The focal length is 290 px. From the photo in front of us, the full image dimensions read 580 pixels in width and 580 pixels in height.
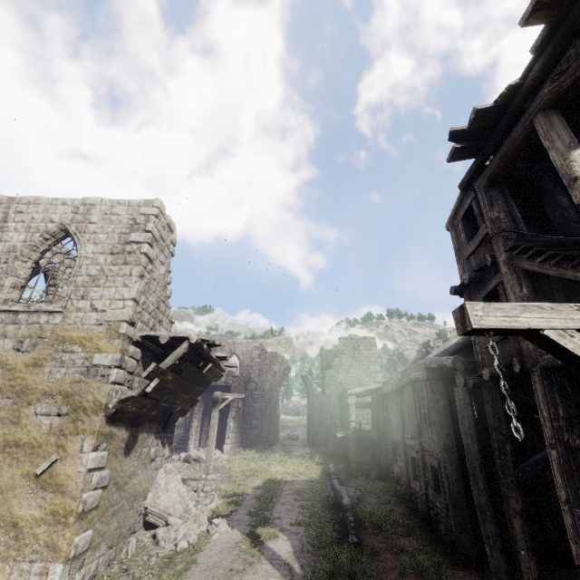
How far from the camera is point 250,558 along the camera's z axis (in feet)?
27.0

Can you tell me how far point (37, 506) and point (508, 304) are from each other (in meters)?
10.0

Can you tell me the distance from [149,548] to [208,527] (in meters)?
1.84

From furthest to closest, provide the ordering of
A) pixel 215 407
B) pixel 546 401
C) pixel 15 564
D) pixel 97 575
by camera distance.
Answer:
1. pixel 215 407
2. pixel 97 575
3. pixel 15 564
4. pixel 546 401

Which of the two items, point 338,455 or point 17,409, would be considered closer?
point 17,409

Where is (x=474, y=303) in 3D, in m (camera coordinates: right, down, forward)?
(1.29, 0.09, 2.03)

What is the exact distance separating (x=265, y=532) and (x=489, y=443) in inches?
319

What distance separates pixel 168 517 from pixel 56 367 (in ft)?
21.7

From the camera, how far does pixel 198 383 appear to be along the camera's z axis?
11844 millimetres

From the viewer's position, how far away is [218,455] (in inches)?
870

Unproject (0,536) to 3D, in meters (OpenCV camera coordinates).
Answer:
(-6.45, 5.50, 6.46)

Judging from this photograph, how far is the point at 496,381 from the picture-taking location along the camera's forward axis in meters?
7.90

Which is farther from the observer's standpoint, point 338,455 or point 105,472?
point 338,455

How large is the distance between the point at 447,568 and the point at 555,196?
10.4 m

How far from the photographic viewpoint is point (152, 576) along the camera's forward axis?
7.62 m

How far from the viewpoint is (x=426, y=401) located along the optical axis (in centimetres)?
1109

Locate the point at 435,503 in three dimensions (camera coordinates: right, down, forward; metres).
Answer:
(5.10, 7.49, 10.17)

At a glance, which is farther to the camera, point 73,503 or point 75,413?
point 75,413

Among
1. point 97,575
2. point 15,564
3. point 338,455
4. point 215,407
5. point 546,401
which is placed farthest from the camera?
point 338,455

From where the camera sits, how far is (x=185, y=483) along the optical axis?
16.1 m

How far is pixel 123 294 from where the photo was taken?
29.9 ft

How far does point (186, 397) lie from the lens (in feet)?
38.2

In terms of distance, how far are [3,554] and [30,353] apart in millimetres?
4522
